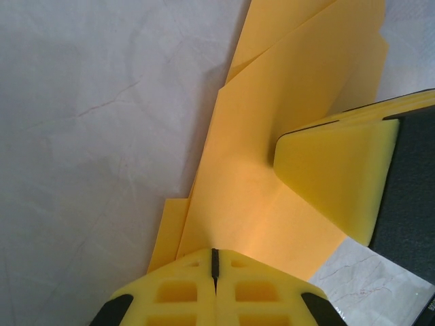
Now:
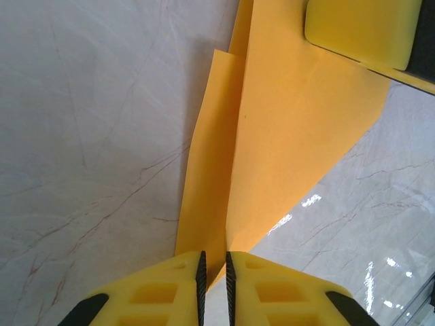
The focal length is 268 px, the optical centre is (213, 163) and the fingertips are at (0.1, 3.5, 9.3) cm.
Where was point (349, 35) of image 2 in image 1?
[310, 188]
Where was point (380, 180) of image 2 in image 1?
[343, 275]
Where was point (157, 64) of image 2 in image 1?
[112, 219]
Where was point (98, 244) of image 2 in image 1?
out of view
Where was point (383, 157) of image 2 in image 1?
[346, 253]
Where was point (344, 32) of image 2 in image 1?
[307, 183]
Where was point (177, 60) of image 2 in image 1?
[135, 211]
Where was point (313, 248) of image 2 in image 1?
out of view
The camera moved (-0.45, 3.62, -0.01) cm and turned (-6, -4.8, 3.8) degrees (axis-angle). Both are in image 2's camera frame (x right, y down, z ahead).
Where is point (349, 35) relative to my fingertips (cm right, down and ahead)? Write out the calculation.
In image 1: (310, 188)
Lens distortion: small
Without the rotation = (310, 188) rotated by (6, 4.8, -3.8) degrees = (336, 153)
Shift in y = 153 - 35 = 118 px
Pixels from centre = 153 - 163 = -10 px
Depth = (focal length * move down - pixels from centre * move ahead) / shift = (268 * 3.62 - (-10) * (-0.01)) / 118 = (970.16 - 0.1) / 118 = 970.06 / 118 = 8.2 cm
Right of the camera = (x - centre x) * depth / focal length = (349 - 213) * 8.2 / 268 = 4.2 cm
Down from the camera = (y - centre y) * depth / focal length = (35 - 163) * 8.2 / 268 = -3.9 cm
Offset = (right, down, depth) - fingertips = (4.2, -3.9, 8.2) - (0.1, 3.5, 9.3) = (4.1, -7.4, -1.1) cm
Between the fingers? no
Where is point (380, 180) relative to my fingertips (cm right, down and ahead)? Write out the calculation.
In image 1: (343, 275)
Lens distortion: small
Without the rotation = (343, 275) rotated by (6, 4.8, -3.8) degrees = (373, 238)
Shift in y = 238 - 180 = 58 px
Pixels from centre = 238 - 163 = 75 px
Depth = (focal length * move down - pixels from centre * move ahead) / shift = (268 * 3.62 - 75 * (-0.01)) / 58 = (970.16 - (-0.75)) / 58 = 970.91 / 58 = 16.7 cm
Right of the camera = (x - centre x) * depth / focal length = (380 - 213) * 16.7 / 268 = 10.4 cm
Down from the camera = (y - centre y) * depth / focal length = (180 - 163) * 16.7 / 268 = 1.1 cm
Offset = (right, down, depth) - fingertips = (10.4, 1.1, 16.7) - (0.1, 3.5, 9.3) = (10.3, -2.4, 7.4) cm
Between the fingers? no
